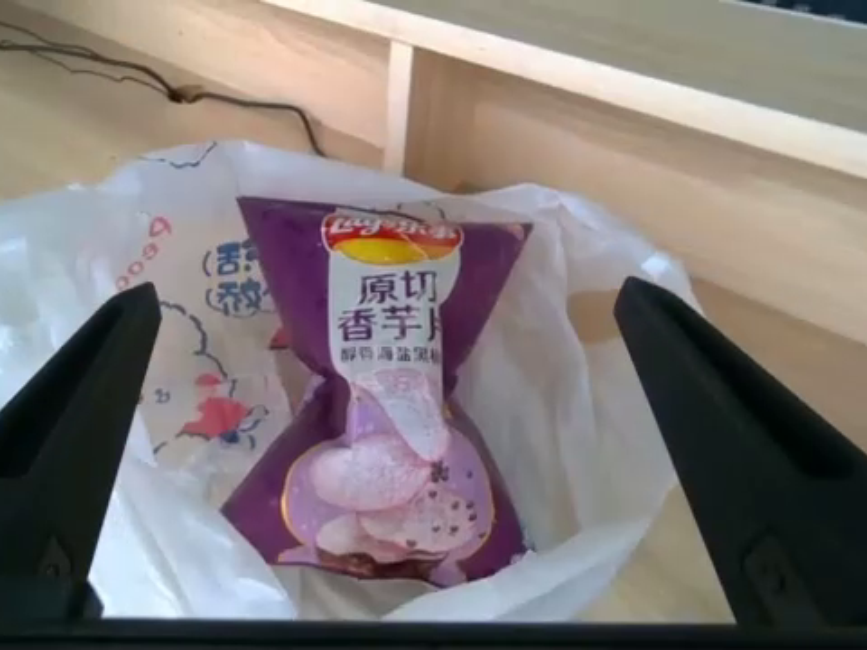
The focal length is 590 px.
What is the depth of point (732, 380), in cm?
9.2
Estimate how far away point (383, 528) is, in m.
0.222
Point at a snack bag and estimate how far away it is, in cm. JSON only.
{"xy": [369, 499], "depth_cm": 22.1}
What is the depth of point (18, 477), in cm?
7.4
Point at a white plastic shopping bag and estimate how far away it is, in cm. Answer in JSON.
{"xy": [58, 246], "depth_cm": 23.6}
